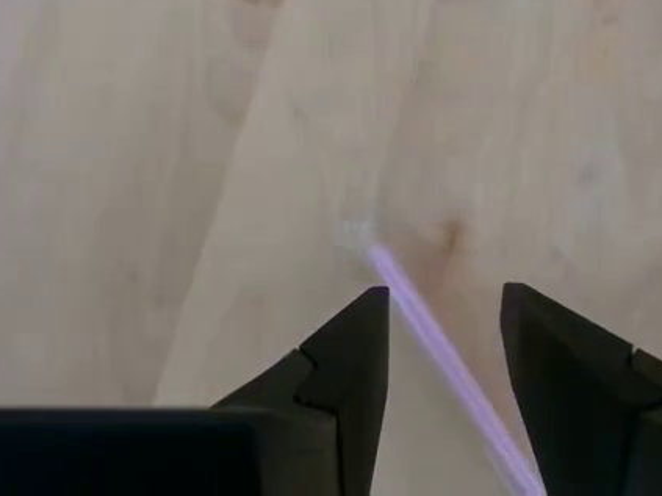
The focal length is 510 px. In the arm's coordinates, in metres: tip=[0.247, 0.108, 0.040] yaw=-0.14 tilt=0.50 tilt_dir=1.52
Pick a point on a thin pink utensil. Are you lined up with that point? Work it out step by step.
Thin pink utensil: pixel (432, 340)
Where the gripper would land: (436, 301)
Gap right in the image ~ -0.001 m
Gap up in the image ~ -0.012 m
Image right, in the arm's axes = (cos(yaw), sin(yaw)) = (cos(-0.14), sin(-0.14)) = (0.990, -0.140)
Image up, in the arm's axes = (-sin(yaw), cos(yaw)) = (0.140, 0.990)
Move = gap right * image right + gap up * image up = -0.001 * (0.990, -0.140) + (-0.012) * (0.140, 0.990) = (-0.003, -0.012) m
Target = tip + move = (0.247, 0.108) + (-0.003, -0.012) = (0.244, 0.096) m
Distance to move = sqrt((-0.003)**2 + (-0.012)**2) = 0.012 m
Lined up (within 0.02 m)? 0.012 < 0.02, so yes
